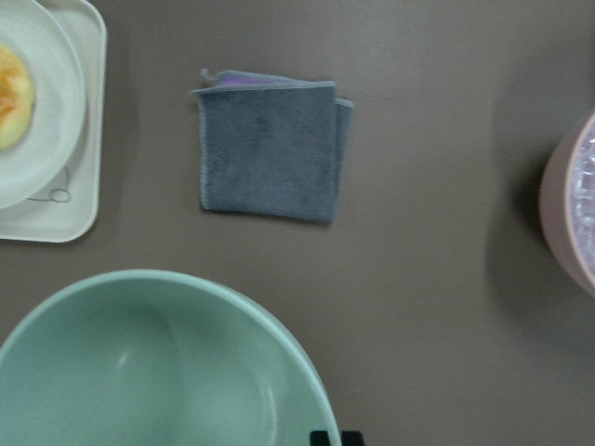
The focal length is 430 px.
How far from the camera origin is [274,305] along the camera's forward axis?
40.2 cm

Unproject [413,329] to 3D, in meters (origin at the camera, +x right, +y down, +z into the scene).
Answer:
(0.109, 0.102, 0.408)

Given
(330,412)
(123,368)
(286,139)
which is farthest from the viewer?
(286,139)

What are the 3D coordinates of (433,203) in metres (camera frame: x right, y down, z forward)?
(0.128, -0.017, 0.407)

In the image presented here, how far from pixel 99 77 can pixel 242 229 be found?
190mm

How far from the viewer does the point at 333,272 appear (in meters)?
0.404

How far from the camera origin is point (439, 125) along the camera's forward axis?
40.6cm

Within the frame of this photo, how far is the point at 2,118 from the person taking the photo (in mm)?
369

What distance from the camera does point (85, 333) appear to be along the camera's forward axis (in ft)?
0.592

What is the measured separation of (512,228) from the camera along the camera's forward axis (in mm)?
409

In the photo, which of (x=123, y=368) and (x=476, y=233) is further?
(x=476, y=233)

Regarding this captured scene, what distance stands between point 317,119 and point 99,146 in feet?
0.656

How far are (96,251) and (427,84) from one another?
0.345 metres

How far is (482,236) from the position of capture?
40.9cm

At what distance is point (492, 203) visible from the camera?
0.408m

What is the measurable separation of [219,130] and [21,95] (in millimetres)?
174

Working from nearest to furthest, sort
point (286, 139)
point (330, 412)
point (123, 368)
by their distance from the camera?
point (330, 412) → point (123, 368) → point (286, 139)

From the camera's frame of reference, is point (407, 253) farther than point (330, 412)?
Yes

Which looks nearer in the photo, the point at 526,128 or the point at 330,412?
the point at 330,412

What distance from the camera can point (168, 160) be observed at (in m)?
0.396

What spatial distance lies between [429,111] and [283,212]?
0.549ft

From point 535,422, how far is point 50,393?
42.5 centimetres

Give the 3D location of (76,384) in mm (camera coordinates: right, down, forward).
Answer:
(-94, 69, 182)
